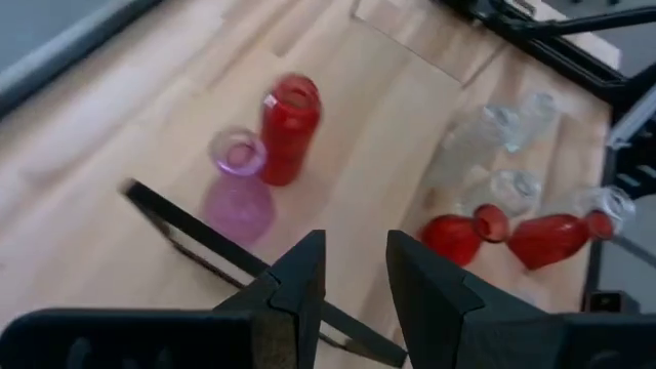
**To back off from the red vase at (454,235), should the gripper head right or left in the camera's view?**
left

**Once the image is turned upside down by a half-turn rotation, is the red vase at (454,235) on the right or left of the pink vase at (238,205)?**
left

